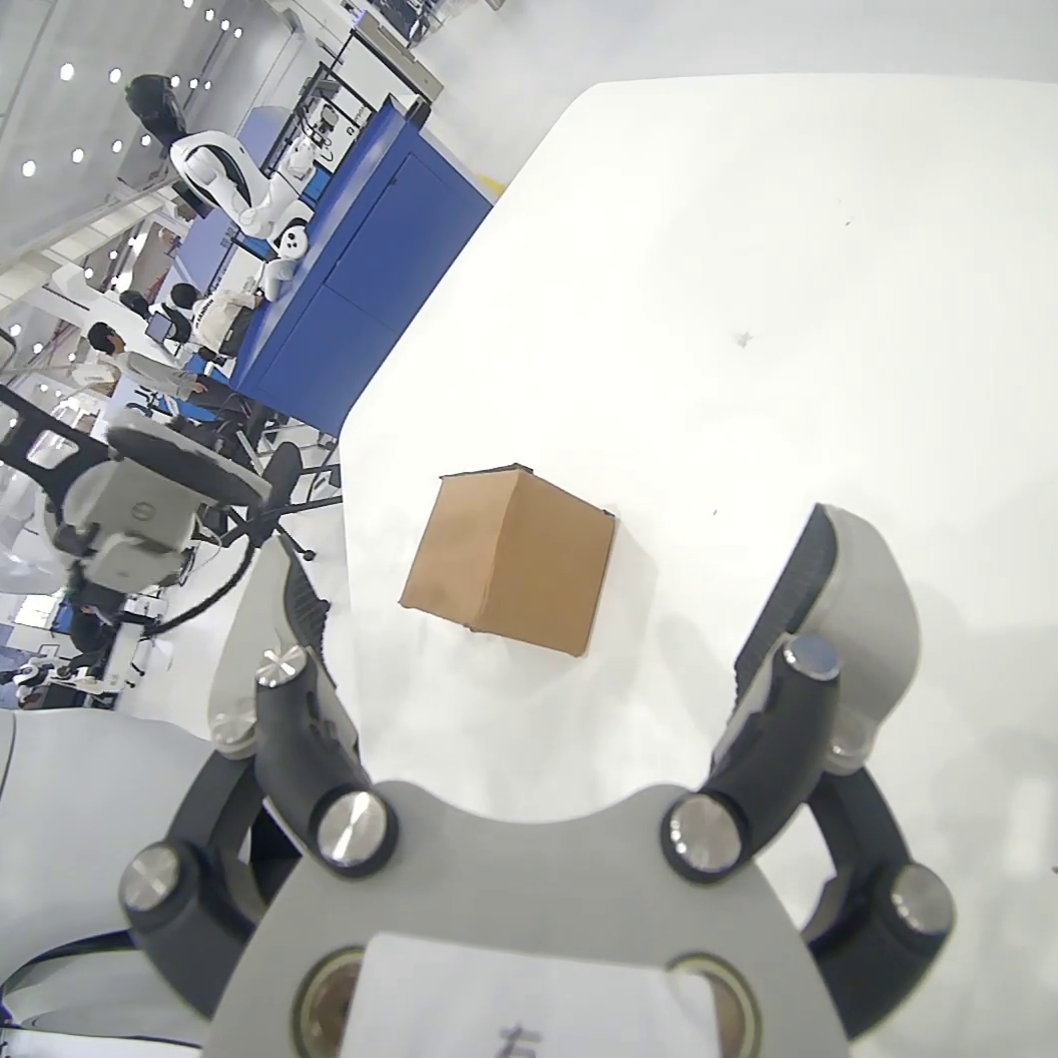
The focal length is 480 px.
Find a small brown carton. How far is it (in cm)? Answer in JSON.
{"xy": [509, 560], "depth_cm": 23.7}
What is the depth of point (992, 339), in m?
0.19
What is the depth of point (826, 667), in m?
0.07
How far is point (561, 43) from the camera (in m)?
2.99
